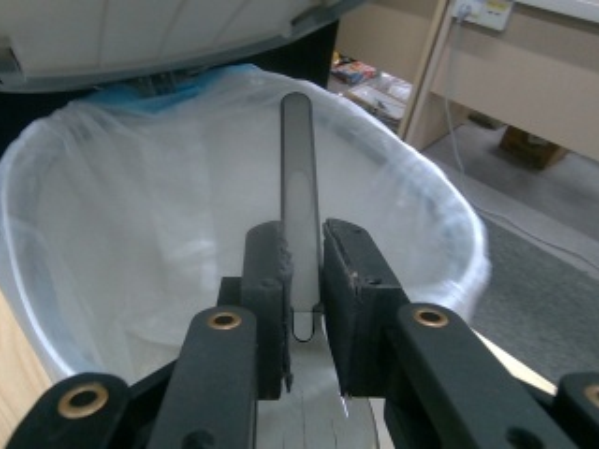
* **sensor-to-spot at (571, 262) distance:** 1422 mm.
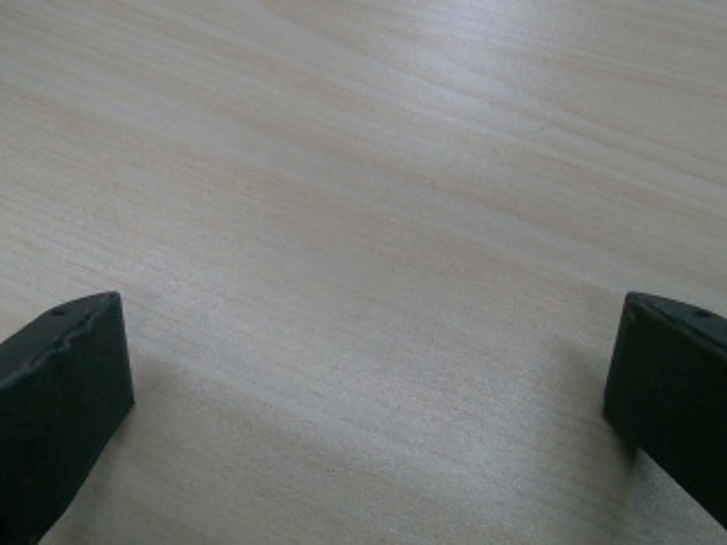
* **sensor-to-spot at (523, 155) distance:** 134 mm.
